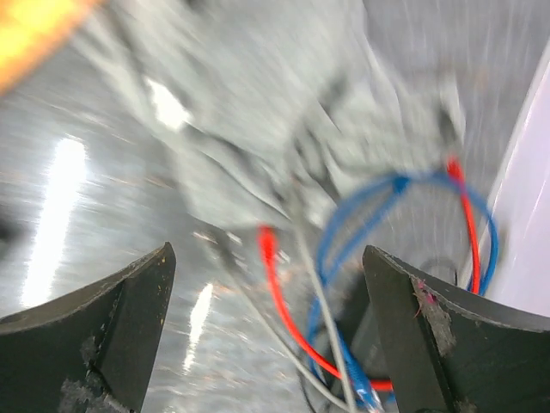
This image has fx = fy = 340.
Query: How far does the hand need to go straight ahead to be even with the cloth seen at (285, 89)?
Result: 140 millimeters
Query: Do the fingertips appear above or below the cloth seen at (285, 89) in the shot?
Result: below
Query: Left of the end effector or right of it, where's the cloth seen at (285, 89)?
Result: right
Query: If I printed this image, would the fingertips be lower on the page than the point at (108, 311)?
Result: no
